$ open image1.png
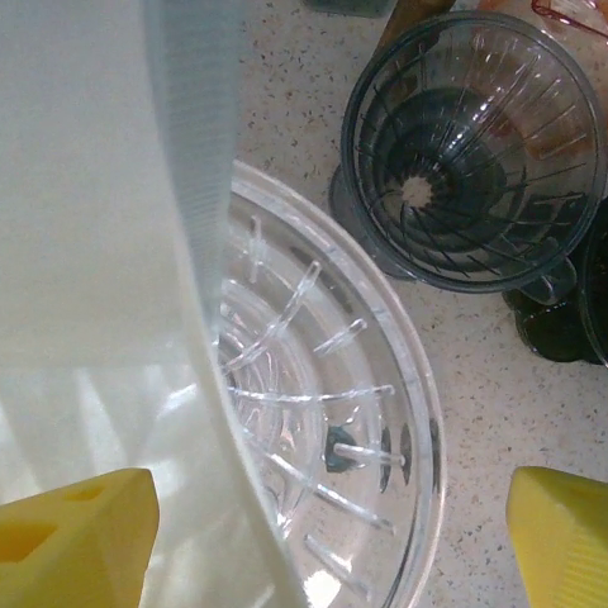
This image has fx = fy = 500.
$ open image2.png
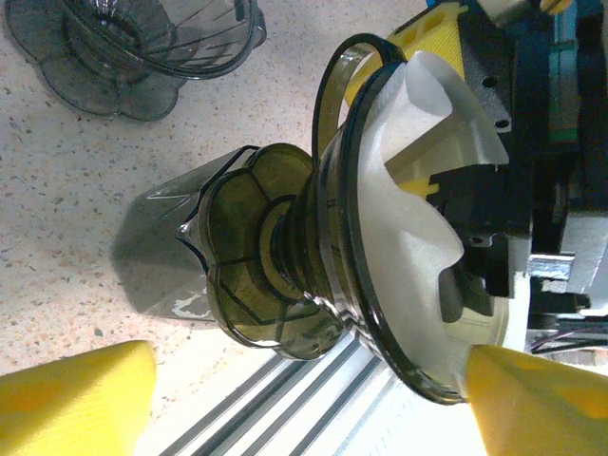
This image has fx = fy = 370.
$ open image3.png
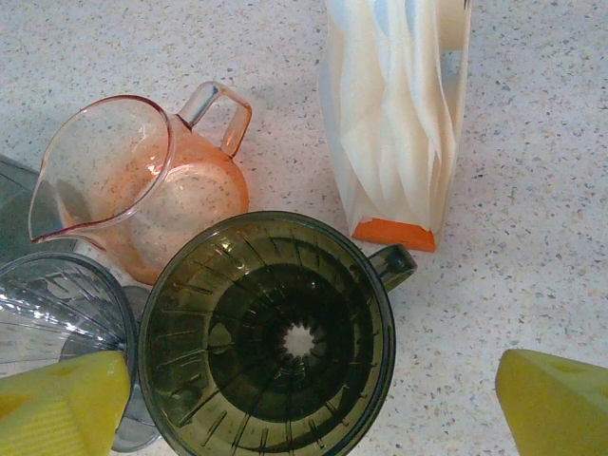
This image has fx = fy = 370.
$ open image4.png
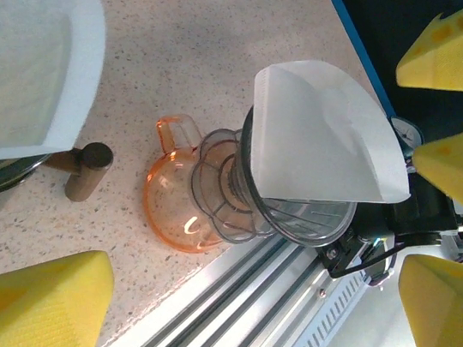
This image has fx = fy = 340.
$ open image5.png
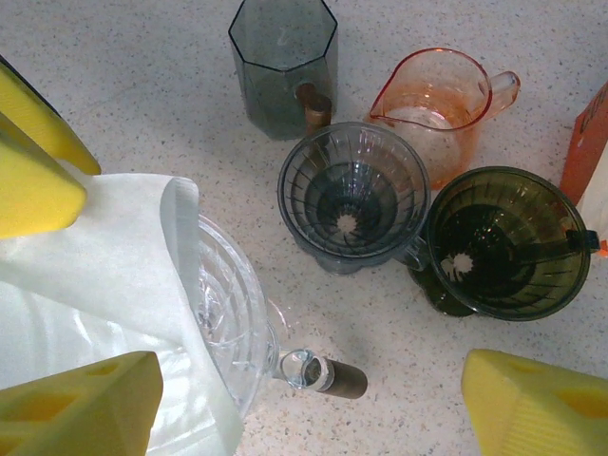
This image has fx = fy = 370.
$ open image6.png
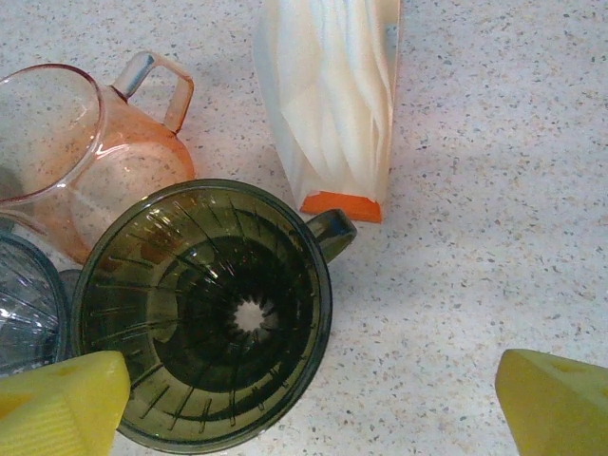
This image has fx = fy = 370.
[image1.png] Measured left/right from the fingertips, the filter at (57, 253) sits 125 mm left.
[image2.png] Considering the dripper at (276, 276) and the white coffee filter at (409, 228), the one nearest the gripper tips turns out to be the white coffee filter.
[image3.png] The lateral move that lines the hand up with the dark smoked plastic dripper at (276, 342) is 19 mm left.
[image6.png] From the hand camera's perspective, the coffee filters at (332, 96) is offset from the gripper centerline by 52 mm up.
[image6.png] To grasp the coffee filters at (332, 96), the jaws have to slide right.
